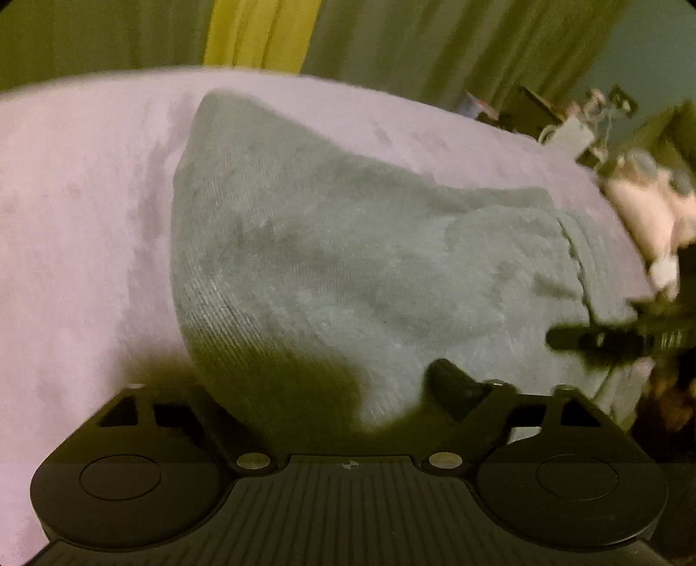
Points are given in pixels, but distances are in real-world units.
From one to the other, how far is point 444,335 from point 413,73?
4.133ft

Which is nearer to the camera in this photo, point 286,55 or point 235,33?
point 235,33

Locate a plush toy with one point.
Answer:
(644, 209)

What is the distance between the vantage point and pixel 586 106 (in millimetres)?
1094

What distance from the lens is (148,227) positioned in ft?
0.536

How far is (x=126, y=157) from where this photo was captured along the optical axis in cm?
18.2

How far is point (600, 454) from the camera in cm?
5.1

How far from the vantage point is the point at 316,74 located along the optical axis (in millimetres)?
974

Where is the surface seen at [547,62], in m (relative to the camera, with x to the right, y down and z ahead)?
(0.934, -1.115, 1.109)

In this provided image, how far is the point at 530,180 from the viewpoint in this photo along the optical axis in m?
0.466

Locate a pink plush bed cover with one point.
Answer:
(78,218)

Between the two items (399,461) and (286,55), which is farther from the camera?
(286,55)

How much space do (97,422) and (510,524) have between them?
10.0cm

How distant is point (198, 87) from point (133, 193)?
18.4cm

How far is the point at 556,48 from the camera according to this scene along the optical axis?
41.02 inches

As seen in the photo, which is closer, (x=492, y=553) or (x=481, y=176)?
(x=492, y=553)

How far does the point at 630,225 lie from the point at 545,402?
801mm

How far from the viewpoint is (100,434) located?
0.182ft

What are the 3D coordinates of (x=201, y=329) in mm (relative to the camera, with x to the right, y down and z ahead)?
(-66, 17, 126)
